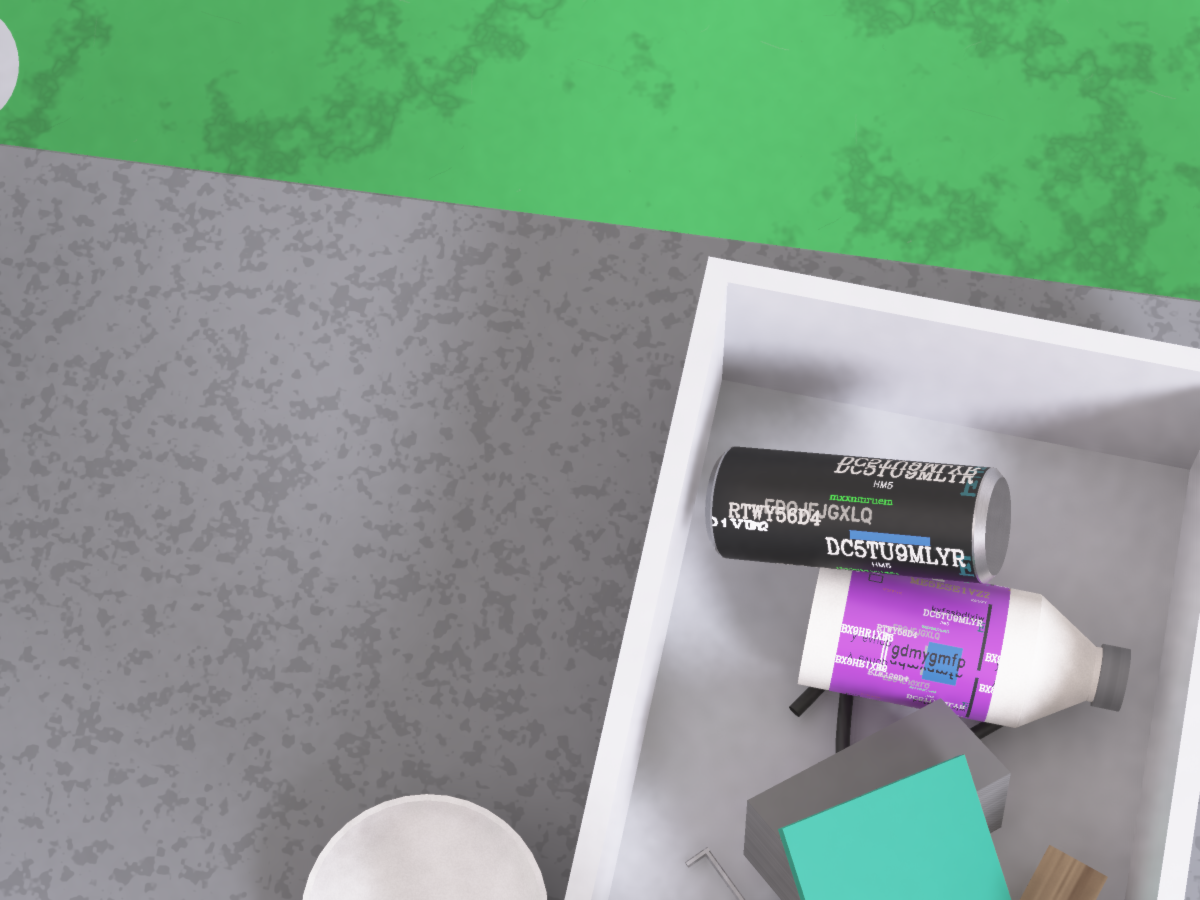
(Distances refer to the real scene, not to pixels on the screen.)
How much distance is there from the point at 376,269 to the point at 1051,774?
428 mm

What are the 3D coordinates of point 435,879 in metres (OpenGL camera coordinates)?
(-0.078, -0.203, -1.351)

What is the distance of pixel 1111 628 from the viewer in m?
1.392

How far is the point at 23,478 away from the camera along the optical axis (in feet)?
4.704

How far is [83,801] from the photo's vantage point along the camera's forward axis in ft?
4.501

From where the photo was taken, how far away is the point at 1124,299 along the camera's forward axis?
57.45 inches

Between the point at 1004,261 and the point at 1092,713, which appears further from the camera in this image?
the point at 1004,261

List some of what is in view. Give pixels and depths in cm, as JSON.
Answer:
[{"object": "can", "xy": [859, 514], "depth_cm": 129.5}]

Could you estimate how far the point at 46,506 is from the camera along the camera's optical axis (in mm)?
1428

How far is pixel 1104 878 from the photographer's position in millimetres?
1304

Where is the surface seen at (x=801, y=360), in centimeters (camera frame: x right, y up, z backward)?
(9.9, 4.4, -140.0)

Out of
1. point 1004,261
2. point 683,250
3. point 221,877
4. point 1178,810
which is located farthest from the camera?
point 1004,261

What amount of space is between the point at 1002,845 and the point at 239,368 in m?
0.450

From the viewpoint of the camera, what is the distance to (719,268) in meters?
1.337

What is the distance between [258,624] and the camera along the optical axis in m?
1.403

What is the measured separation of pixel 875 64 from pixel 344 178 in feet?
1.499

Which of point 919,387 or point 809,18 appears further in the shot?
point 809,18

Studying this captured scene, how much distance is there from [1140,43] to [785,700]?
3.891 ft
